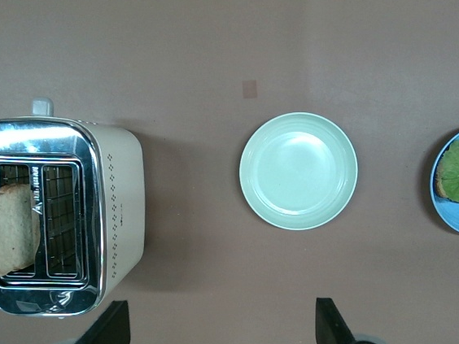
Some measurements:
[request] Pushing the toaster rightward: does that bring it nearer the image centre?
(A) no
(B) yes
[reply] B
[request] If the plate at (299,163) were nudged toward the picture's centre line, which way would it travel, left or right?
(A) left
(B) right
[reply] A
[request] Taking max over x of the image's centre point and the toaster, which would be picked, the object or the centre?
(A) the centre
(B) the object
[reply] A
